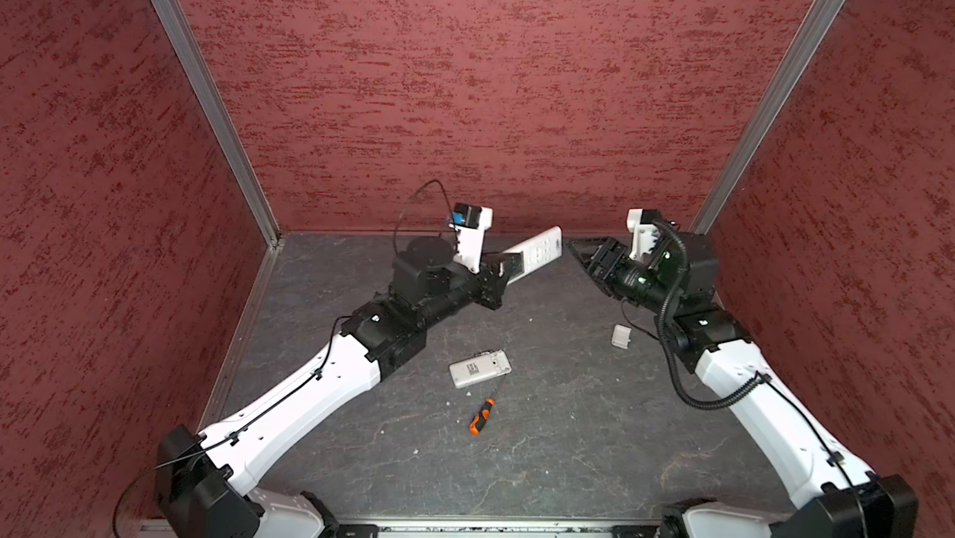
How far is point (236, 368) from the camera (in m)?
0.99
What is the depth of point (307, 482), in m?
0.83
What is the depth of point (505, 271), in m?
0.68
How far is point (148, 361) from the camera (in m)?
0.79
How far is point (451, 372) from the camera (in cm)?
96.2
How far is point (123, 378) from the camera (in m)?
0.72
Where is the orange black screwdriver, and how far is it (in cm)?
(482, 416), 88.7 cm
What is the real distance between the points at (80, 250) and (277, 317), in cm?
44.8
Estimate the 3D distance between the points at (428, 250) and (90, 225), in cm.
53.1
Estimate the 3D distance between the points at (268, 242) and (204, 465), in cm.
89.5
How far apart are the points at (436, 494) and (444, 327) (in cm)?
36.5
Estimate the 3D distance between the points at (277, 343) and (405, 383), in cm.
31.4
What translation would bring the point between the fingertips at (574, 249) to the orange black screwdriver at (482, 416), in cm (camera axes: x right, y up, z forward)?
-15.1, -32.6, 13.1
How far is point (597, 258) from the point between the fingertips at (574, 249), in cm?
9.0
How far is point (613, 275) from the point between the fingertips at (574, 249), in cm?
10.3
